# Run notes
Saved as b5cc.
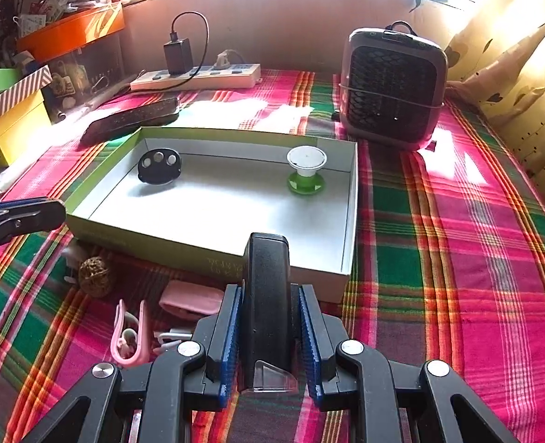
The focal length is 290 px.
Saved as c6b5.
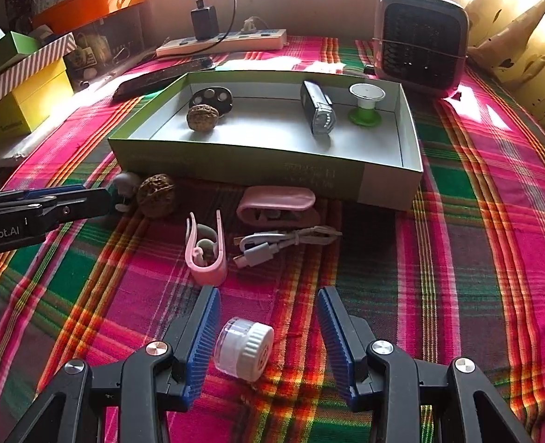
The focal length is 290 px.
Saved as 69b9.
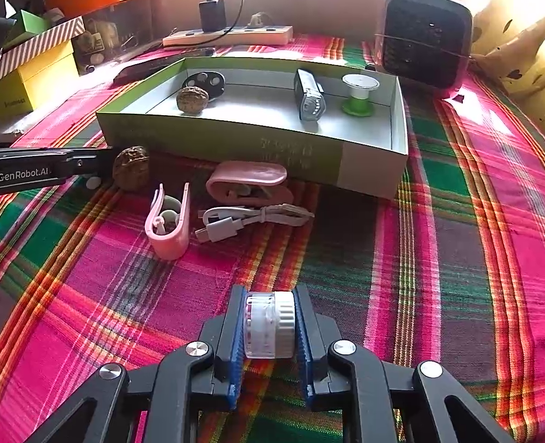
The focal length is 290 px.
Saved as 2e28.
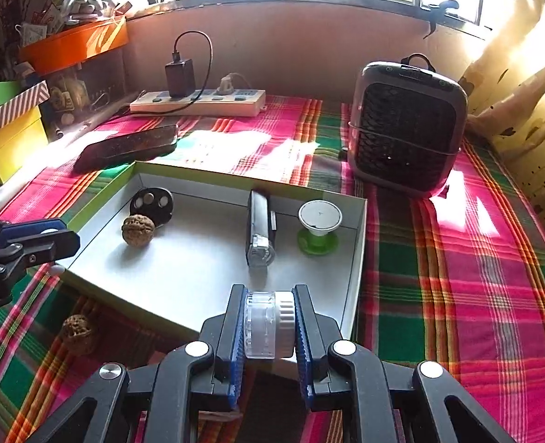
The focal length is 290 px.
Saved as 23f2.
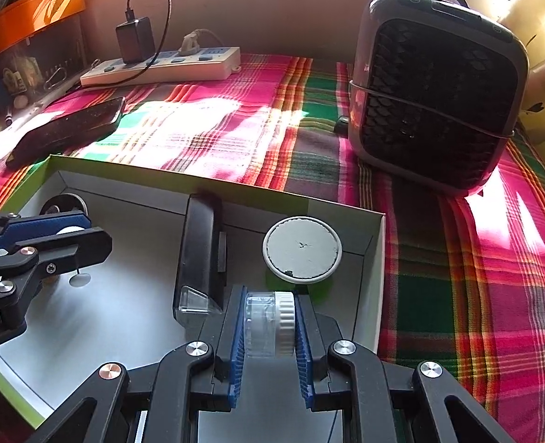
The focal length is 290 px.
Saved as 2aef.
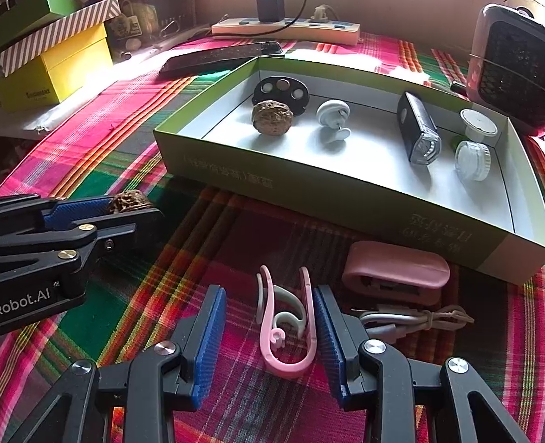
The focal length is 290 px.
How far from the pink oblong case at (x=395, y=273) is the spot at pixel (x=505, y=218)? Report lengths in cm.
11.8 cm.

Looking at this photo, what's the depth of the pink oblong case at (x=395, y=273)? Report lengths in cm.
11.0 cm.

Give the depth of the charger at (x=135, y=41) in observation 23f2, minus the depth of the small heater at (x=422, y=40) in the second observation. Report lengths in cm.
6.2 cm.

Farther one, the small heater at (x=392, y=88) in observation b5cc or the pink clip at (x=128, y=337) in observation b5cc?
The small heater.

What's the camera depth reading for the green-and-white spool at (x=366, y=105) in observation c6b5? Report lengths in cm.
23.6 cm.

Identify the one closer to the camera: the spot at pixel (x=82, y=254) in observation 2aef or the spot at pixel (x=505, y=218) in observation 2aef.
The spot at pixel (x=82, y=254) in observation 2aef.

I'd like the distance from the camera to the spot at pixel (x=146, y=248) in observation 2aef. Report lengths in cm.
15.2 cm.

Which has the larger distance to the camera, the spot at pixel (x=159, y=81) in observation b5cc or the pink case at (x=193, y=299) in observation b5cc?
The spot at pixel (x=159, y=81) in observation b5cc.

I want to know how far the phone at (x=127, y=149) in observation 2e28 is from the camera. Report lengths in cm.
35.4 cm.

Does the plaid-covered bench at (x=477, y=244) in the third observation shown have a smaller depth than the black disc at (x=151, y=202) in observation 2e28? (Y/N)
Y.

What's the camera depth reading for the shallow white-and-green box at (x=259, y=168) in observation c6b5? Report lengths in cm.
18.9 cm.

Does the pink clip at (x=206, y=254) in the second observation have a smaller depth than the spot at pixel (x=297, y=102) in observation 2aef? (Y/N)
Y.

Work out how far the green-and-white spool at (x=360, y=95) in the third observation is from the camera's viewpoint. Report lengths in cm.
22.8 cm.

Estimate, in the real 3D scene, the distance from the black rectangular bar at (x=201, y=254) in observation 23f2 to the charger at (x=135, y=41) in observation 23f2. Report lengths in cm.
36.4 cm.

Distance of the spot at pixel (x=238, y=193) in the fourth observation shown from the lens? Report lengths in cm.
26.5 cm.

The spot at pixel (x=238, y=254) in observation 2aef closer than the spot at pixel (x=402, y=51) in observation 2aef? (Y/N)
Y.

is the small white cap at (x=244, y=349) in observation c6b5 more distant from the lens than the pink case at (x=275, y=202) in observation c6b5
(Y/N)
N.

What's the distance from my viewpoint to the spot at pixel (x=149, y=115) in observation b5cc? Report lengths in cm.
37.6 cm.

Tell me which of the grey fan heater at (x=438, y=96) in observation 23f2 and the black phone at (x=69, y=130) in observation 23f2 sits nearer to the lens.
The grey fan heater.

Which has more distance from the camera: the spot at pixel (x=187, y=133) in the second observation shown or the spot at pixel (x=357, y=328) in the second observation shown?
The spot at pixel (x=187, y=133) in the second observation shown.

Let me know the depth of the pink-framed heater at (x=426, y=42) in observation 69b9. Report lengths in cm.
24.2 cm.

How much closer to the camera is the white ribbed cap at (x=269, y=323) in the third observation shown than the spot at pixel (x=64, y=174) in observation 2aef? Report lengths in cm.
10.6 cm.

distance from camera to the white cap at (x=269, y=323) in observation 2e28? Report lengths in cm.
9.8 cm.

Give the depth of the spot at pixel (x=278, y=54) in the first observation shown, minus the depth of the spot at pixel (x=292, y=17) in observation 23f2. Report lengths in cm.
16.8 cm.

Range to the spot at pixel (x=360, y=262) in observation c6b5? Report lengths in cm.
16.1 cm.

